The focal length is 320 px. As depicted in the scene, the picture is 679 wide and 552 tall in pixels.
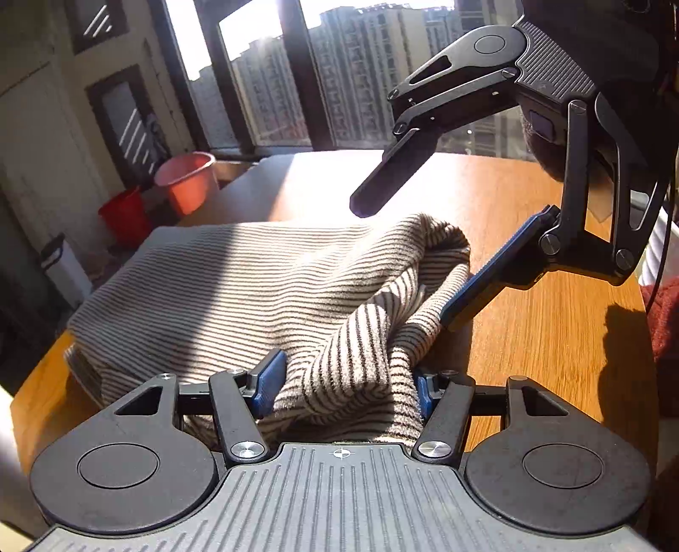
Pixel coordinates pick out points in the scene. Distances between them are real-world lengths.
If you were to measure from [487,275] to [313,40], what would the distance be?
4.707 ft

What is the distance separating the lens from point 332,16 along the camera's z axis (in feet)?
3.22

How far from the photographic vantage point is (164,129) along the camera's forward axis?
6.241 ft

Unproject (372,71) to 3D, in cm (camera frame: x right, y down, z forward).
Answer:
(13.8, -86.1, 111.1)

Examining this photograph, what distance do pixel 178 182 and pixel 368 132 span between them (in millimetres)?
1114

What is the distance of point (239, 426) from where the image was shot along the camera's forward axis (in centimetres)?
7.1

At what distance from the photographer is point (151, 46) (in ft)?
5.02

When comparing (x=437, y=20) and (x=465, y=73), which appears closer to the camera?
(x=465, y=73)

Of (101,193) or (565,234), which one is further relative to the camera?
(101,193)

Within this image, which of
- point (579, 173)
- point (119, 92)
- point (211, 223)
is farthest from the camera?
point (119, 92)

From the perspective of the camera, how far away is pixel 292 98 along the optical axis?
4.743 feet

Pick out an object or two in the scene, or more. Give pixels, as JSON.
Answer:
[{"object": "white bin", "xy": [63, 267]}, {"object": "round wooden table", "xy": [551, 340]}]

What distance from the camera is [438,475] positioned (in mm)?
50

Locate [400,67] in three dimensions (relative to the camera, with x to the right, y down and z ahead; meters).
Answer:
(0.243, -0.844, 1.049)

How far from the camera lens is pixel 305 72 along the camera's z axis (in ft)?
3.81

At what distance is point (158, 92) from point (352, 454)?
2.56 m

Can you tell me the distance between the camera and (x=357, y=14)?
940 mm

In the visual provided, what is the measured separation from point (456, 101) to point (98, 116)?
95.37 inches
